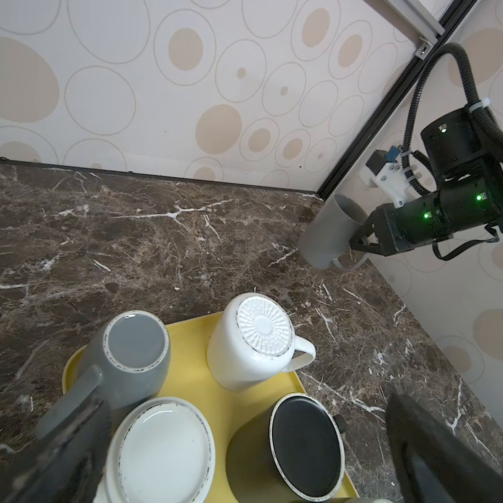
Nudging the handle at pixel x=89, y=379 sideways with fingers on its right side in the camera's view: toward the gripper or away from the gripper?
away from the gripper
Which direction, as seen by the camera, would carry the cream mug at pixel x=254, y=343 toward the handle rather than away from it: right or left?
left
For the grey mug at pixel x=123, y=367 to be deleted by the crop, which half of the frame should be trimmed off, right or left?
left
If you faced the camera, which of your ears, right or left, would be nearer to the grey mug at pixel x=123, y=367?
right
